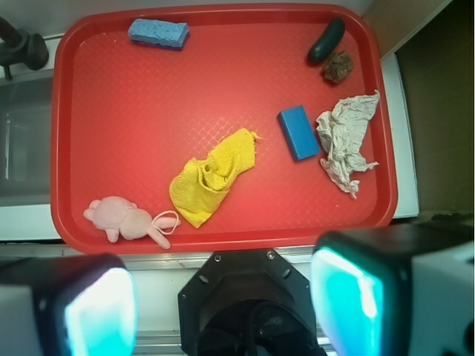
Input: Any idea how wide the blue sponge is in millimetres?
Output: 31 mm
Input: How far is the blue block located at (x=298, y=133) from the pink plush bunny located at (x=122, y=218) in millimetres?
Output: 231 mm
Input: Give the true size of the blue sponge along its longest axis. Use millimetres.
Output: 76 mm
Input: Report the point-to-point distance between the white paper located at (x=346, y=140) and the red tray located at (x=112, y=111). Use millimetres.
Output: 297 mm
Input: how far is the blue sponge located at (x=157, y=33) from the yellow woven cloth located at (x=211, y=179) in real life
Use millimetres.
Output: 197 mm
